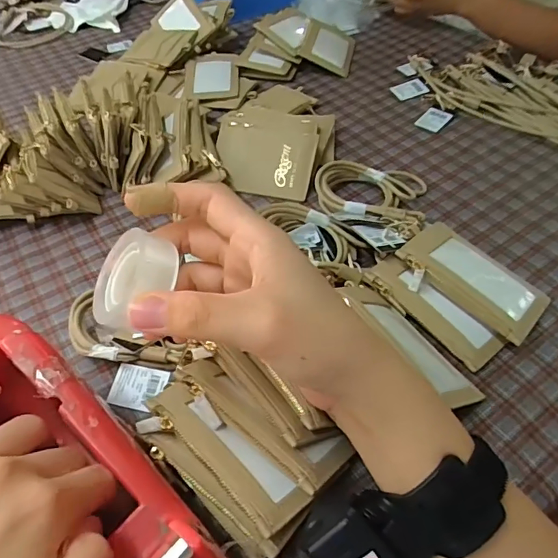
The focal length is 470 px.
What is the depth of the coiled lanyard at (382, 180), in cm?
46.5
